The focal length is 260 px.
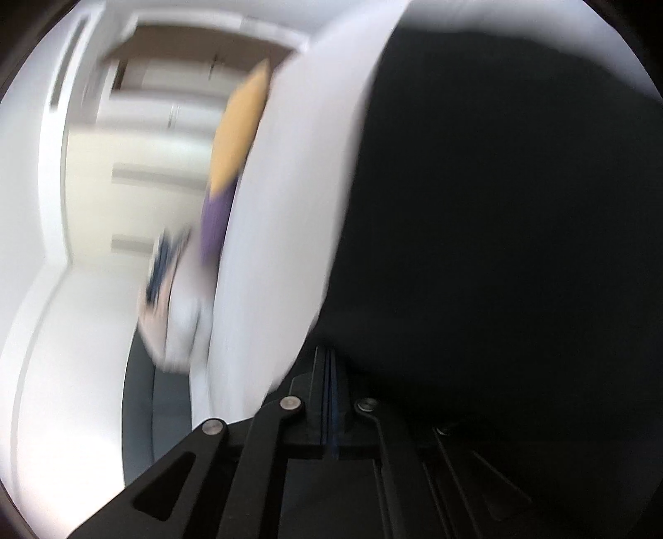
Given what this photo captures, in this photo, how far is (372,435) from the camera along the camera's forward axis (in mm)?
69

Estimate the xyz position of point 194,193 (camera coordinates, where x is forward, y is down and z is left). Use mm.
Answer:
(2140, -921, 1362)

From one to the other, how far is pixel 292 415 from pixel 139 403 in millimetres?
1982

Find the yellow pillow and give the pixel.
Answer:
(240, 132)

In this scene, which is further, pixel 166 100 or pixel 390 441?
pixel 166 100

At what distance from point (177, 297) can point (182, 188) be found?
5.417 feet

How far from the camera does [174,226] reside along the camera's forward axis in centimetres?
228.5

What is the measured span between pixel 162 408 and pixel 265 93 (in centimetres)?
189.1

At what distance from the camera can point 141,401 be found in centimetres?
129.5

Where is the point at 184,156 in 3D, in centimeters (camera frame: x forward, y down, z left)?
(187.4, -122.2, 138.7)

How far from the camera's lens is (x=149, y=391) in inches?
54.98

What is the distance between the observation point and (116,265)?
226.1cm

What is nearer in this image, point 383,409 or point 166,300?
point 383,409

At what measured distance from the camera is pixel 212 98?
190.4 centimetres

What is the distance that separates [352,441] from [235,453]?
37 mm

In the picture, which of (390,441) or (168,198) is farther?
(168,198)

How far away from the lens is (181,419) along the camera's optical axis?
134.0 cm

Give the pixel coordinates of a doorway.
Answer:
(145, 124)

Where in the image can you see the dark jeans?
(497, 248)

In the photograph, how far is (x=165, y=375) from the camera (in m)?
1.546
